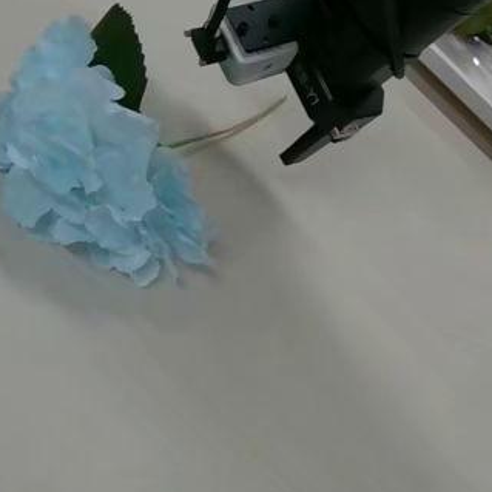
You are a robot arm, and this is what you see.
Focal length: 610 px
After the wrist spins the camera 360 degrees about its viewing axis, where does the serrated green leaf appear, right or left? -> left
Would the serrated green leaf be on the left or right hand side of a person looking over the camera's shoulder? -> left
